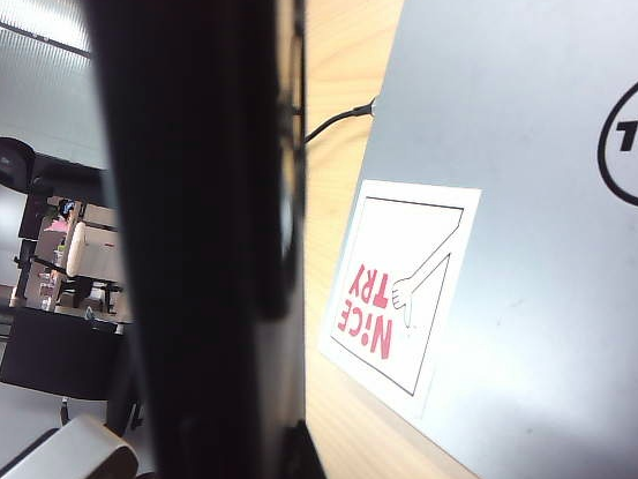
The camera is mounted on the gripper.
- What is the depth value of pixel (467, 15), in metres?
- ~0.229 metres.
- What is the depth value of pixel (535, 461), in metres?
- ~0.155 metres.
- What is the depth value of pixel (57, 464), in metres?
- ~0.159 metres.
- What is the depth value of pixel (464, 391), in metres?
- ~0.185 metres.
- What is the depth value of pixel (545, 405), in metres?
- ~0.156 metres.
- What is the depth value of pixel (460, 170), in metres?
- ~0.212 metres.
